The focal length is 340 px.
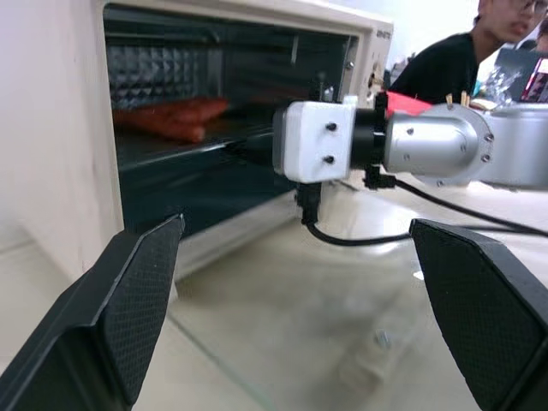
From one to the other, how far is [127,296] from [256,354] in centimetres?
17.0

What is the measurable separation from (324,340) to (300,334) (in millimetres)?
17

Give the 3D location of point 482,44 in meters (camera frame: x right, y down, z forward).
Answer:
(0.667, -0.518, 1.065)

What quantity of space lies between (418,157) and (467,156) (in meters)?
0.033

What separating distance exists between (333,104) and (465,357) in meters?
0.169

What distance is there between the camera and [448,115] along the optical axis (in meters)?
0.228

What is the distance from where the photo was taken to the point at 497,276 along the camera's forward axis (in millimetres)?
66

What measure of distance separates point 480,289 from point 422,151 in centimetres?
17.5

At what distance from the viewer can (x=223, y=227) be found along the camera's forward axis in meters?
0.254

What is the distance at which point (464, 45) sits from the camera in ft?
3.417

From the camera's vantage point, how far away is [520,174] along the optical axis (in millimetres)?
220

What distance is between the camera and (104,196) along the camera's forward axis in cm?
17.6

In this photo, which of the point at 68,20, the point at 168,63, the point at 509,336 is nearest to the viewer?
the point at 509,336

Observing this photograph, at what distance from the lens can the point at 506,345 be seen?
2.50 inches

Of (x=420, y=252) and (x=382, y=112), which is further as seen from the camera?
(x=382, y=112)

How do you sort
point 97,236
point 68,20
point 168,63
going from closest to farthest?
point 68,20, point 97,236, point 168,63

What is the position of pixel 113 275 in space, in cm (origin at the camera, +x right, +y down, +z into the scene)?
(-3.0, 1.3, 6.4)

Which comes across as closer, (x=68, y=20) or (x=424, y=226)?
(x=424, y=226)

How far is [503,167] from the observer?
0.223m

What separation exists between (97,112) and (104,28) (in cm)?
3.6

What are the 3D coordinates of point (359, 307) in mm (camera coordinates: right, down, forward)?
(65, 78, 259)

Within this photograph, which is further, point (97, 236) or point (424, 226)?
point (97, 236)

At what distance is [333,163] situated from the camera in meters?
0.226
